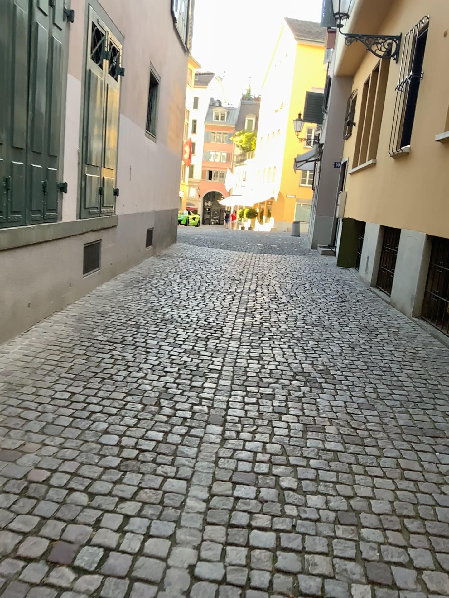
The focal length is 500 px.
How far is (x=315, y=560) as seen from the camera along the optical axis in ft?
5.77

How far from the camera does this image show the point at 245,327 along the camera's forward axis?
4.84 metres

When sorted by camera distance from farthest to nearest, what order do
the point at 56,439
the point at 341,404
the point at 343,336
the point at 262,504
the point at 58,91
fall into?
the point at 343,336 → the point at 58,91 → the point at 341,404 → the point at 56,439 → the point at 262,504

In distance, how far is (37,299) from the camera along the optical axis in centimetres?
420

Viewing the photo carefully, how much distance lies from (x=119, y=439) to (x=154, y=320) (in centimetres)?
228

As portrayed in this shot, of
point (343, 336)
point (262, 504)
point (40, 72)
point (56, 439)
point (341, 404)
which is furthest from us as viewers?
point (343, 336)

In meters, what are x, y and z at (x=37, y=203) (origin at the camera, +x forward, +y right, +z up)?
(4.05, -1.52, 0.73)

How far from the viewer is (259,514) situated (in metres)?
2.01

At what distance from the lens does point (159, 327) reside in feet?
14.9

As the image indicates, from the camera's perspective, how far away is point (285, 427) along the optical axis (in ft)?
9.19

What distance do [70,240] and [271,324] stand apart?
7.09 feet

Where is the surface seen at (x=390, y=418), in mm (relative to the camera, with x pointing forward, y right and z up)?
(3010, 1015, -765)

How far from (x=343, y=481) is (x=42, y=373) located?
6.61 ft

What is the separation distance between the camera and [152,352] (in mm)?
3875

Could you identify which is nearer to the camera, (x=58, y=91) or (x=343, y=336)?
(x=58, y=91)

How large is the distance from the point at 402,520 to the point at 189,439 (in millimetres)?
1086

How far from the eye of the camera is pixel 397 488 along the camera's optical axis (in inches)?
88.5

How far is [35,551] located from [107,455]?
0.66 meters

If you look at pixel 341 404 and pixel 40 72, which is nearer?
pixel 341 404

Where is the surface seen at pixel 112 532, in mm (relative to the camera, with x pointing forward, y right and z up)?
(1833, -412, -890)

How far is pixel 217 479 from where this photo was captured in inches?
88.6

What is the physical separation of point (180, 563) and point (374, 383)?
231 centimetres

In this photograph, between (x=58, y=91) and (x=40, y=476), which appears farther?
(x=58, y=91)
